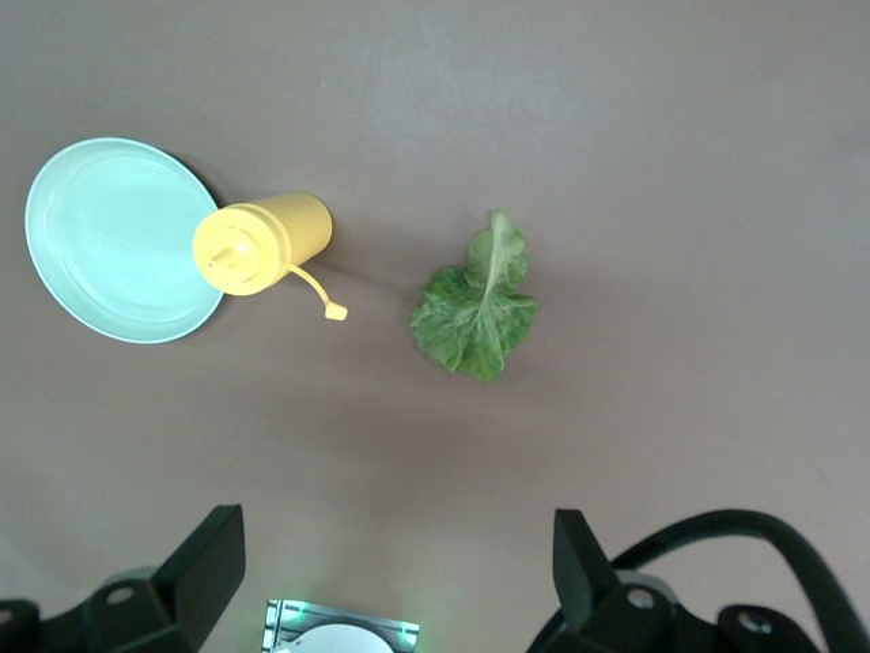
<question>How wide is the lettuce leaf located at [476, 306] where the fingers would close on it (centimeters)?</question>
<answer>10.6 cm</answer>
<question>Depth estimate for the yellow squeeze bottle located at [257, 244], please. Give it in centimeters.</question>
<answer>35.8 cm</answer>
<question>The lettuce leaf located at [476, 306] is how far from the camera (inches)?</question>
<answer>20.5 in</answer>
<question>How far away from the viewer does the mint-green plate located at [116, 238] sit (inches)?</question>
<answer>20.7 in</answer>
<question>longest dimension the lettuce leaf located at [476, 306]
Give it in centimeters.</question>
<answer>15.4 cm</answer>
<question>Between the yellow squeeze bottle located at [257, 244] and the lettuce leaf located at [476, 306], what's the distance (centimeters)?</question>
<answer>23.1 cm</answer>
